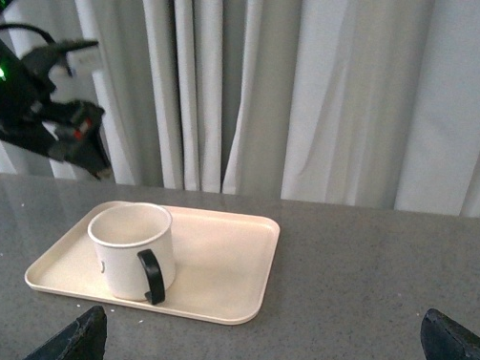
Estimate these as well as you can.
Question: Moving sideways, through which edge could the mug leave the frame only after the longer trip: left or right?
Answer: right

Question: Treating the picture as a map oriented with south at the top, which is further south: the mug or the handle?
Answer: the mug

